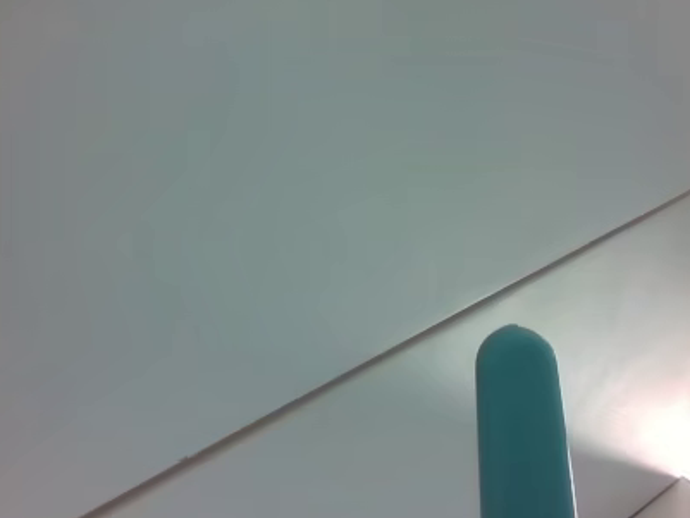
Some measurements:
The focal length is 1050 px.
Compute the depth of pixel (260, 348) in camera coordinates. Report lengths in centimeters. About 57 cm
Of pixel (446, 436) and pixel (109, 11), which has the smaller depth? Pixel (109, 11)
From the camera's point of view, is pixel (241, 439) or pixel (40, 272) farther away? Pixel (241, 439)
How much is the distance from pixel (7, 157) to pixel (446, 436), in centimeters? About 42 cm
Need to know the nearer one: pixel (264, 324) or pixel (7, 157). Pixel (7, 157)
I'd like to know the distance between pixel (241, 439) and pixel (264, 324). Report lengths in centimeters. About 7 cm
